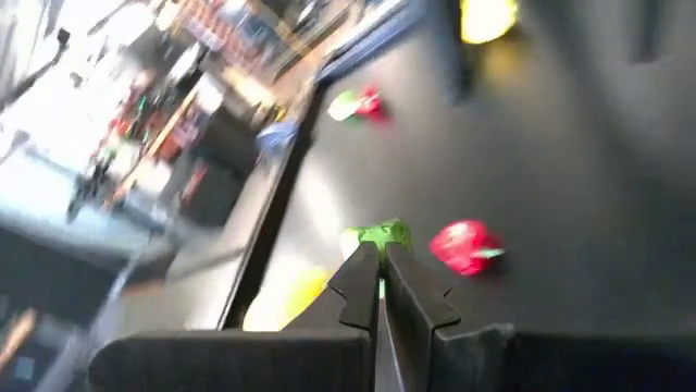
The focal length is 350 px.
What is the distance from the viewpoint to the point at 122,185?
10.605 feet

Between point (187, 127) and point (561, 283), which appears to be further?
point (187, 127)

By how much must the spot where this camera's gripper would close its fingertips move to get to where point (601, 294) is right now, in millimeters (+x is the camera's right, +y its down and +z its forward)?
(111, 27, 59)

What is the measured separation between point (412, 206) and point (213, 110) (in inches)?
142.45

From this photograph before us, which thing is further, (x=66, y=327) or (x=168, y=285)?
(x=168, y=285)

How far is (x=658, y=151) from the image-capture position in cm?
18.7

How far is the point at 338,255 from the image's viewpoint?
0.332m

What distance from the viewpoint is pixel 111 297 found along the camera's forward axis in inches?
121.24

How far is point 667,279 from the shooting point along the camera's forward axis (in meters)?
0.155

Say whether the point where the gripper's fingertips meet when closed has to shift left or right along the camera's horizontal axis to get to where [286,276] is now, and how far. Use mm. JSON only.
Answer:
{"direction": "left", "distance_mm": 78}

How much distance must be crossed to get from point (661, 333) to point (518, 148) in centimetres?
14.3

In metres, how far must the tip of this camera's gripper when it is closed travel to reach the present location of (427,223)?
0.172

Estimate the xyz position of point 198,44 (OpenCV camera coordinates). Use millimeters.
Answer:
(-1763, -1798, 4062)

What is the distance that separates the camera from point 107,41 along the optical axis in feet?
11.132

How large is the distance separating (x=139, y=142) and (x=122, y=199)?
59.7 centimetres

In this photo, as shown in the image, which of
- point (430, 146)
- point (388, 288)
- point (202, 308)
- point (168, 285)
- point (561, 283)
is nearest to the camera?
point (388, 288)

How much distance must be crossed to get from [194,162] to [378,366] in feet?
11.733

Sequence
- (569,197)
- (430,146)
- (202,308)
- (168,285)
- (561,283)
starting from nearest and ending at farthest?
(561,283) → (569,197) → (430,146) → (202,308) → (168,285)

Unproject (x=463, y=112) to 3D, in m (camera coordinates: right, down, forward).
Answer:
(0.104, -0.079, 0.321)

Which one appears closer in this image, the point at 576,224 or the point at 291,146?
the point at 576,224

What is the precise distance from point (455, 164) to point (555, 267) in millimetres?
123

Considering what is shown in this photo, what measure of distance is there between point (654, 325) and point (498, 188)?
118 mm

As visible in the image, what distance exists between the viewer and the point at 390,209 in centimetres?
31.5

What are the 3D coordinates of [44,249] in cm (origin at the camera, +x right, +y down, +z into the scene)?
(-250.2, 41.4, 284.7)

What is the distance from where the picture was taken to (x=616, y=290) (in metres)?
0.165

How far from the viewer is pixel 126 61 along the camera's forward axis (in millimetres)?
3476

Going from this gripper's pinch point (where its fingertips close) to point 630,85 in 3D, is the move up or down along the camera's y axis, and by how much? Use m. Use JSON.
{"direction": "up", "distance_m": 0.091}
